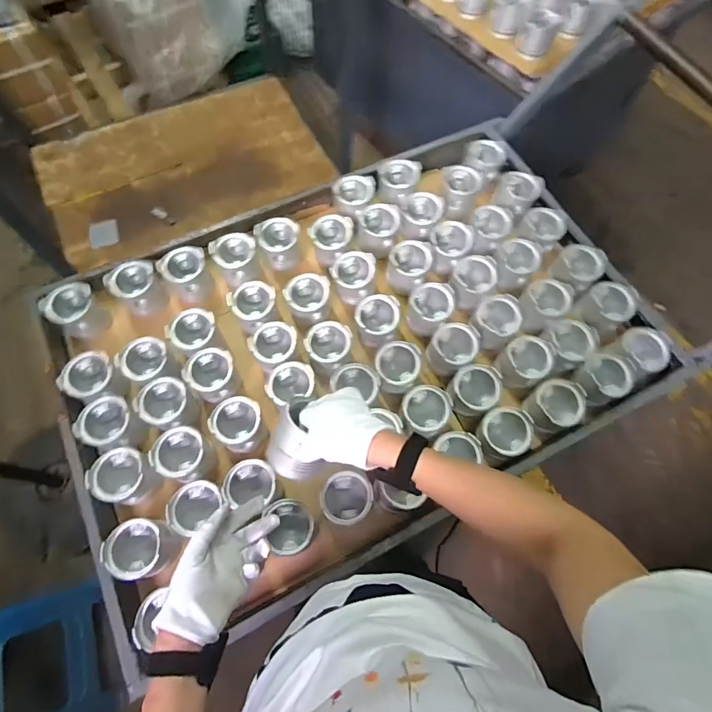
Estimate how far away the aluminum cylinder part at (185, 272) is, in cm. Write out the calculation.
Edge pixels: (188, 246), (189, 305)
Actual size: about 12.4 cm
Size in pixels = sqrt((189 - 188)^2 + (305 - 246)^2) = 59 px
Focal length: about 430 px
Depth = focal length * actual size / size in pixels = 430 * 12.4 / 59 = 90.4 cm
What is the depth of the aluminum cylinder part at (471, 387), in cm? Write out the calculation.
Edge pixels: (447, 389), (503, 389)
Actual size: about 10.5 cm
Size in pixels = 503 - 447 = 56 px
Depth = focal length * actual size / size in pixels = 430 * 10.5 / 56 = 80.6 cm
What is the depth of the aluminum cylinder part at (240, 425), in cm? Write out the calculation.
Edge pixels: (237, 395), (237, 456)
Actual size: about 10.8 cm
Size in pixels = 456 - 395 = 61 px
Depth = focal length * actual size / size in pixels = 430 * 10.8 / 61 = 76.1 cm
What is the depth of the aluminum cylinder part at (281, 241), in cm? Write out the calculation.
Edge pixels: (278, 217), (278, 271)
Actual size: about 11.8 cm
Size in pixels = 271 - 217 = 54 px
Depth = focal length * actual size / size in pixels = 430 * 11.8 / 54 = 94.0 cm
